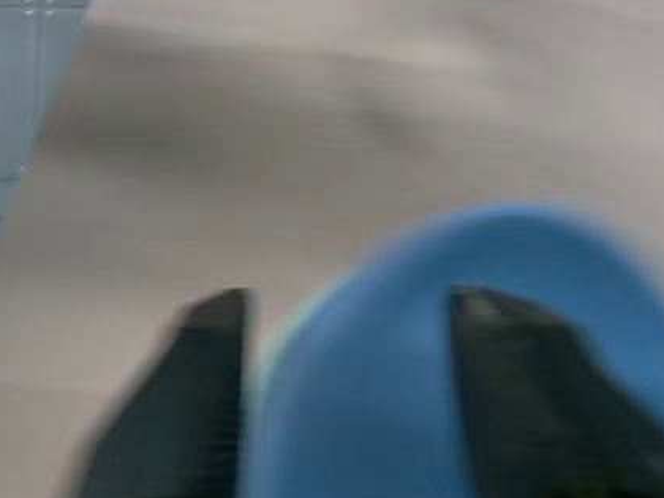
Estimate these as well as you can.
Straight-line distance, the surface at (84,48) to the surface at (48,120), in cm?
approximately 4.8 centimetres

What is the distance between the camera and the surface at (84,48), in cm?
approximately 29.9 centimetres

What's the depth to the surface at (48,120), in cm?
approximately 27.5 centimetres

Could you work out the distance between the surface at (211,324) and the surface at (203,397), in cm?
approximately 1.4 centimetres

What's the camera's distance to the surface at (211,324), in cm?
approximately 8.1 centimetres

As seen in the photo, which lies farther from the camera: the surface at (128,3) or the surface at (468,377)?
the surface at (128,3)

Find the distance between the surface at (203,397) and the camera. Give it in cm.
approximately 6.9 centimetres

